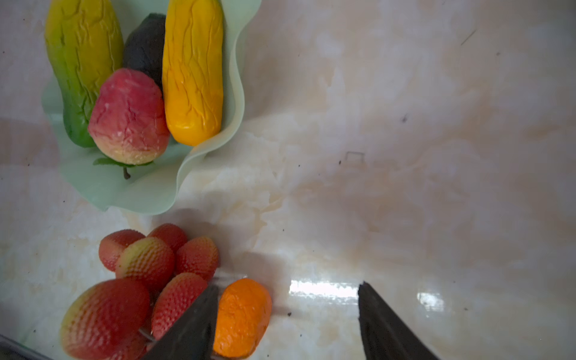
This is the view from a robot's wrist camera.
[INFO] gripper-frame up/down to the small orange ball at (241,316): Down: 56 millimetres
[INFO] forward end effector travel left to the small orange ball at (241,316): 24 millimetres
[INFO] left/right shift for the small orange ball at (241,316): Left: 30 millimetres
